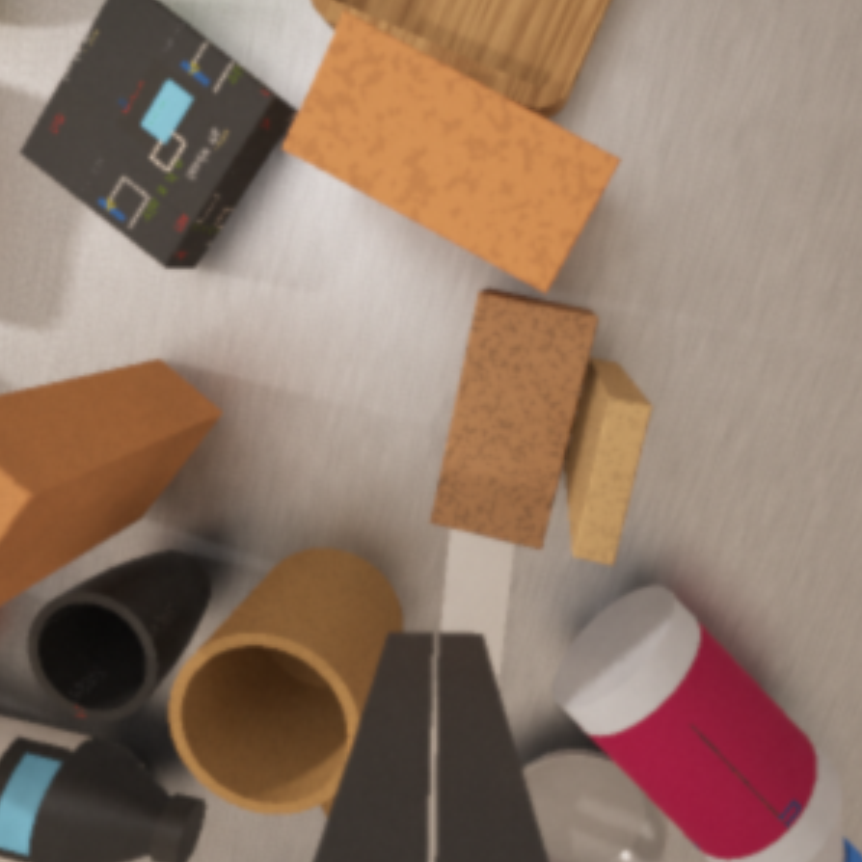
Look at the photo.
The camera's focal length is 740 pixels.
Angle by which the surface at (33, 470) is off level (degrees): 90
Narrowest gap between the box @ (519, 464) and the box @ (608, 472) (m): 0.004
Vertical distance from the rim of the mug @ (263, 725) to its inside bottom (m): 0.079
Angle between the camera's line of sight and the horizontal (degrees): 75
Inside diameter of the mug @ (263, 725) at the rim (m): 0.065
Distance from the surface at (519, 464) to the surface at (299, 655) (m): 0.105
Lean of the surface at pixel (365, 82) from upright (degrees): 90
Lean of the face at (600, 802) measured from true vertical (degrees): 90
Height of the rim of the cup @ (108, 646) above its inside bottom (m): 0.060
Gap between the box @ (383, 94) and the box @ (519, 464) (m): 0.005
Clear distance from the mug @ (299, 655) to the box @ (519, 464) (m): 0.055
